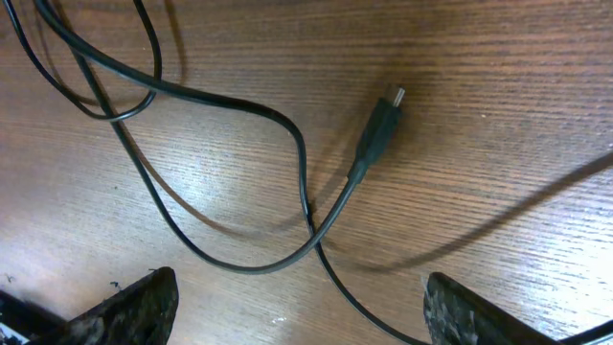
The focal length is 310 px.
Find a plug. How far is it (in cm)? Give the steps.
Location: (381, 125)
Edges: (354, 183), (399, 87)
Apparent size = sqrt((399 - 354)^2 + (183 - 87)^2) = 106 px
Actual size: about 4.2 cm
Distance = focal length * actual size / apparent size = 310 * 4.2 / 106 = 12.3 cm
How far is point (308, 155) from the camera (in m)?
0.144
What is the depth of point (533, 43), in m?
0.095
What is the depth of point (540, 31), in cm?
9.3
